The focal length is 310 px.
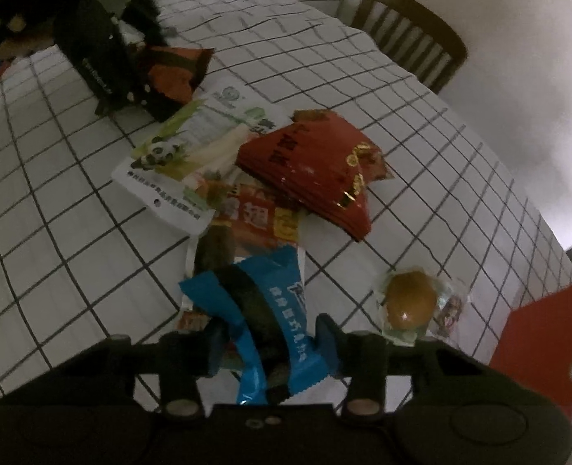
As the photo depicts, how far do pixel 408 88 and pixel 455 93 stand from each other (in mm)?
701

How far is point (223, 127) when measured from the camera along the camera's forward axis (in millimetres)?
237

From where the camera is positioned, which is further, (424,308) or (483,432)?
(424,308)

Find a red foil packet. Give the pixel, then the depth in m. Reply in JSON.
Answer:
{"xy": [313, 165], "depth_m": 0.197}

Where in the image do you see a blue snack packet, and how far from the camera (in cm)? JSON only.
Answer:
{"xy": [276, 297], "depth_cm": 13.6}

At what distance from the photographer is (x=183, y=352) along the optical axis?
0.273 ft

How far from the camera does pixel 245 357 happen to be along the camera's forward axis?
126mm

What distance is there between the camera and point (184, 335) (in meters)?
0.09

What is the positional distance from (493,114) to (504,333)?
3.036 ft

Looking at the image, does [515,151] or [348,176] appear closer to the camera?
[348,176]

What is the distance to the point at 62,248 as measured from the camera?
17.2cm

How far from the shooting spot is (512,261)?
0.30m

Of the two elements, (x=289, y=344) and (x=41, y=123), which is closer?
(x=289, y=344)

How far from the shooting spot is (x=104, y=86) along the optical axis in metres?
0.16

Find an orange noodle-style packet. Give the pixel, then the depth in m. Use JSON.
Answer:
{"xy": [255, 218], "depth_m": 0.214}

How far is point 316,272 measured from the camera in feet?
0.71

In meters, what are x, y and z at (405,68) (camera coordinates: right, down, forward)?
(0.421, -0.579, 0.911)

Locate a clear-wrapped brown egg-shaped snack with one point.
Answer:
[410,305]

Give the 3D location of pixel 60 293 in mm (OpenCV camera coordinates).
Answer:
(-147, 38, 159)

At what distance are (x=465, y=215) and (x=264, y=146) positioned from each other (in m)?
0.24

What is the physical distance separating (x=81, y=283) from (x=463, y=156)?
0.44 meters
